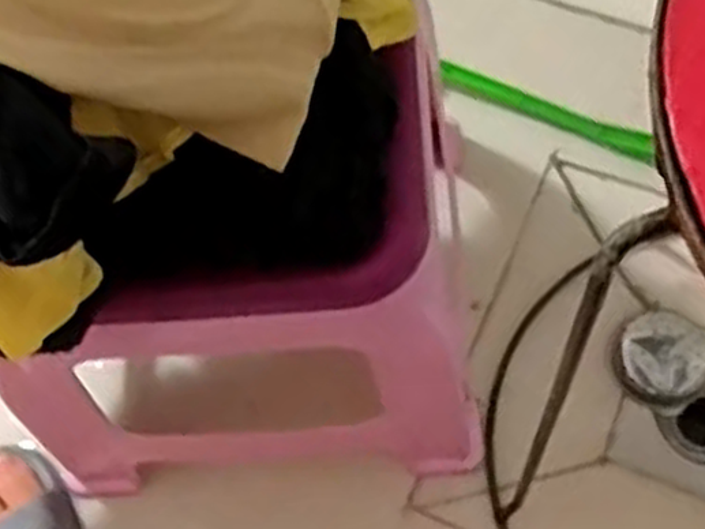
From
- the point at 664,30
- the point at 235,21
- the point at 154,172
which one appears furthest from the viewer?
the point at 154,172

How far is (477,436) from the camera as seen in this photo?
2.238 feet

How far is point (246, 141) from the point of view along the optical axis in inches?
15.75

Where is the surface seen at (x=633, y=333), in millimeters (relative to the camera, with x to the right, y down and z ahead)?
(208, 51, 709)

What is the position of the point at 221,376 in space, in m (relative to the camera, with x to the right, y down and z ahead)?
(-0.096, 0.082, 0.715)

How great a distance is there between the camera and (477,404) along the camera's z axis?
0.701m

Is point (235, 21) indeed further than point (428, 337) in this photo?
No

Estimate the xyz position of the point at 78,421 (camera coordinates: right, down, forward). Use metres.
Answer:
(-0.216, 0.124, 0.775)

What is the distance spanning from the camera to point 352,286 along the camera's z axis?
46.9 centimetres

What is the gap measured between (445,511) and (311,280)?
279 mm

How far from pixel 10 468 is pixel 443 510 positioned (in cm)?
30.2

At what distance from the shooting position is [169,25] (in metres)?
0.351

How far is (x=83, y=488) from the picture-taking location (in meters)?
0.694

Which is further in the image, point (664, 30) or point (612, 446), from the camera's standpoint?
point (612, 446)

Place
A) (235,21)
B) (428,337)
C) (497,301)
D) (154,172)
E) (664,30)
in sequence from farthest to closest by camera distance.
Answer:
1. (497,301)
2. (428,337)
3. (154,172)
4. (235,21)
5. (664,30)

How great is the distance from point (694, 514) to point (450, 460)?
6.94 inches

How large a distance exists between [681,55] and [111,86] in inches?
7.80

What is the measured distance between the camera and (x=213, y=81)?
1.229ft

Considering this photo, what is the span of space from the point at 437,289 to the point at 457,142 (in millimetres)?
289

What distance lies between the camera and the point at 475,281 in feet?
2.462

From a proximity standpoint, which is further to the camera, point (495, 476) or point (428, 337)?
point (495, 476)

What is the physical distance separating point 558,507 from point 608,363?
11.3 centimetres

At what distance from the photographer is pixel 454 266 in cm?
70.0
